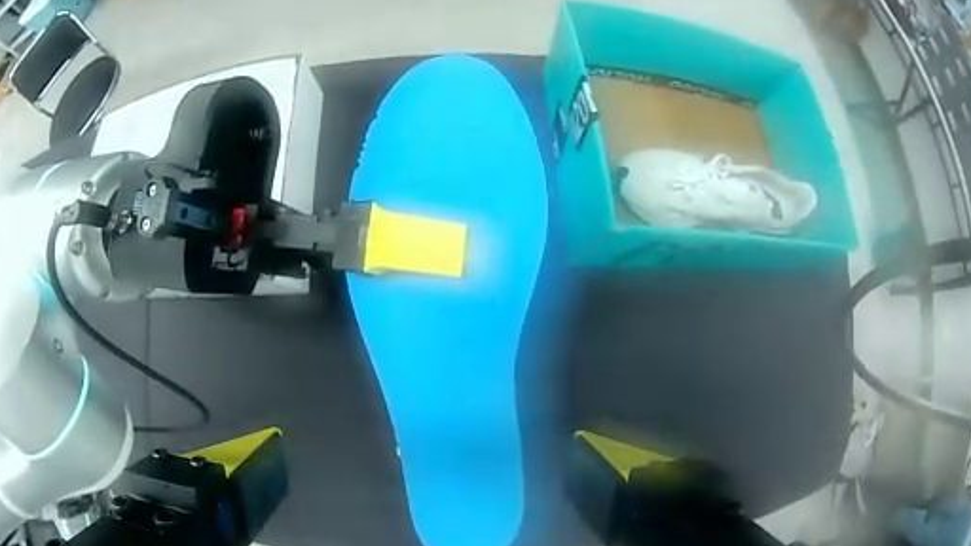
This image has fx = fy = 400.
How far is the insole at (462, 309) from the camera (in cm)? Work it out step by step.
Actual span ≈ 7.4 cm
Opposite edges: (354, 305), (527, 312)
Span in pixels = √((527 − 354)² + (312 − 305)²) = 173 px
Depth = focal length × actual span / span in pixels = 400 × 7.4 / 173 = 17.1 cm
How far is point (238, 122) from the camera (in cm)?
16.8
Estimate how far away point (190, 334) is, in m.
0.487
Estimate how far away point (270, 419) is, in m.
0.466
